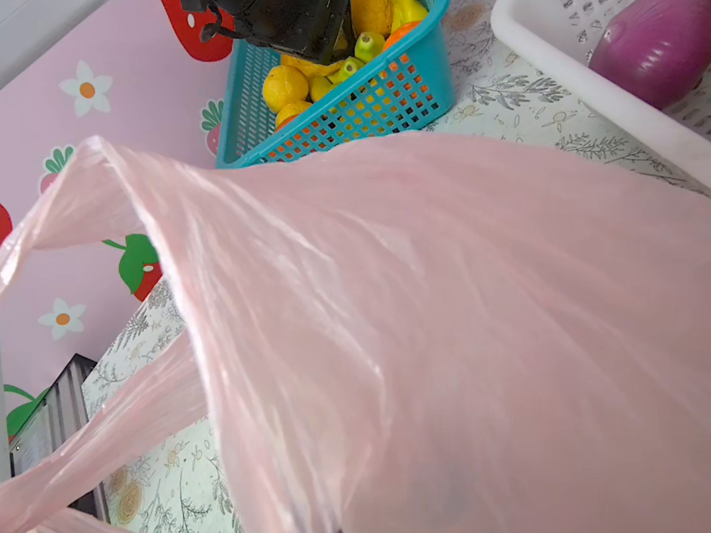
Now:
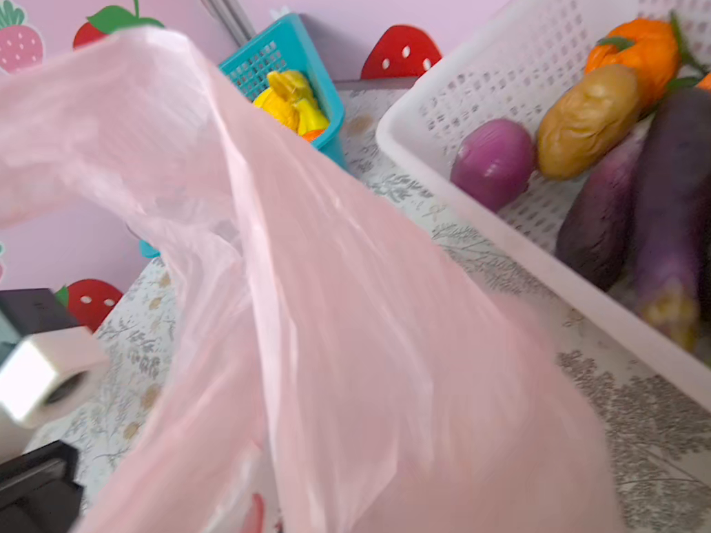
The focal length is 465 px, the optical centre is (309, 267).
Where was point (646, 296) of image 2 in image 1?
out of view
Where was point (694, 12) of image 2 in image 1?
out of view
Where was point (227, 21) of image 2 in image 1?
out of view
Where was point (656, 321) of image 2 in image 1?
out of view
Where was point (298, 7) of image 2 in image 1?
out of view
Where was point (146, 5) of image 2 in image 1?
out of view
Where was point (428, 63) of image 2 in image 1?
out of view
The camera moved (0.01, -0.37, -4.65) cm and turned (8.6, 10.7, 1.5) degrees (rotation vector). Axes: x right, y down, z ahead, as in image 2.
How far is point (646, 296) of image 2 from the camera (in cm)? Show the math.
Match in image 1: out of view, so can't triangulate
Depth by eye ≈ 26.9 cm
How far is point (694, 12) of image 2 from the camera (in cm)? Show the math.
Match in image 1: out of view, so can't triangulate
Depth by eye ≈ 35.6 cm
